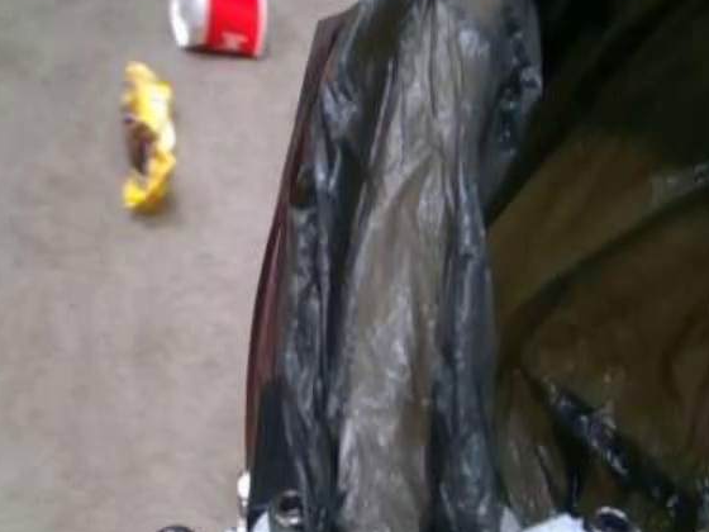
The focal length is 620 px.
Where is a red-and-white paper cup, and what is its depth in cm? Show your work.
Location: (219, 3)
Edges: (170, 9), (266, 9)
Apparent size = 266 - 170 = 96 px
Real size ≈ 14.1 cm
Depth = focal length · real size / apparent size = 620 · 14.1 / 96 = 91.1 cm
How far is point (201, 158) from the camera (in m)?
0.728
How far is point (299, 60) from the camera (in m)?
0.890
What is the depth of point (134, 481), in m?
0.482
